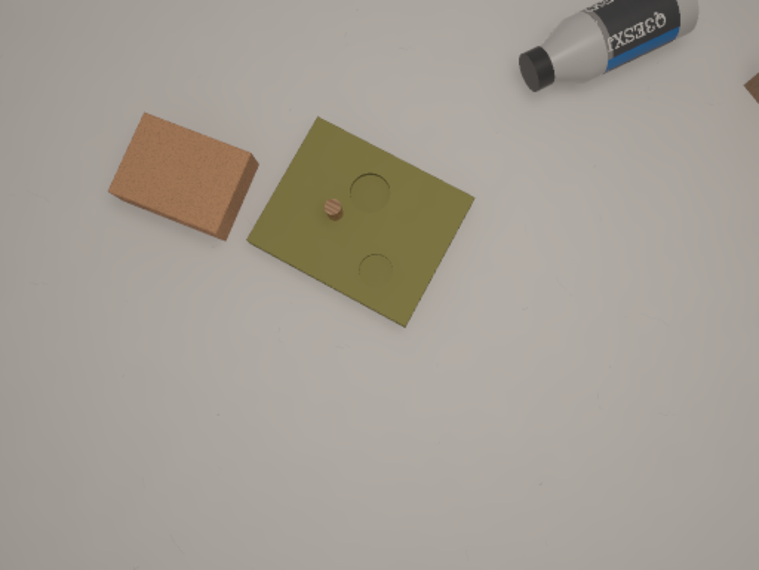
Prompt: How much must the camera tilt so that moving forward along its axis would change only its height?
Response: approx. 8°

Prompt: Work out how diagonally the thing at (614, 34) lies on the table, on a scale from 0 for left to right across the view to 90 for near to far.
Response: approx. 26°

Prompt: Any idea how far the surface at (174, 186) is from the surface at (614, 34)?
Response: approx. 0.336 m

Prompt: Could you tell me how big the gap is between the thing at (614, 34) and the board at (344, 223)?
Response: approx. 0.092 m

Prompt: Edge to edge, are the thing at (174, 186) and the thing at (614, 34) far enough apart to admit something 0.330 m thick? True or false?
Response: false

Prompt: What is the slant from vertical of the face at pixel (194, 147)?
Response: approx. 90°

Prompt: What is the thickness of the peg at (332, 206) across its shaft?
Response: approx. 0.012 m

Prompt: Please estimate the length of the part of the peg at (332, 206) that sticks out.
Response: approx. 0.019 m

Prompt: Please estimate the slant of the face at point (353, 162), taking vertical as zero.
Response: approx. 90°

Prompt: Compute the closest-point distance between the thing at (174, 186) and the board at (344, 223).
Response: approx. 0.018 m

